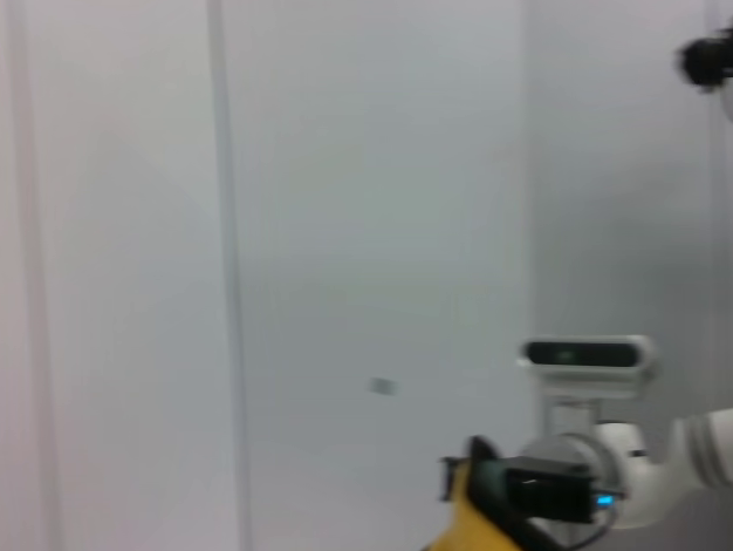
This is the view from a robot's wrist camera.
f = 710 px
Prompt: I'm wondering how far the surface at (x=301, y=133) is from the surface at (x=520, y=80).
Response: 11.2 in

Prompt: depth of the surface at (x=301, y=133)
Response: 35.8 in

Prompt: From where this photo was taken, how far away is the surface at (x=645, y=67)?
Response: 36.1 in

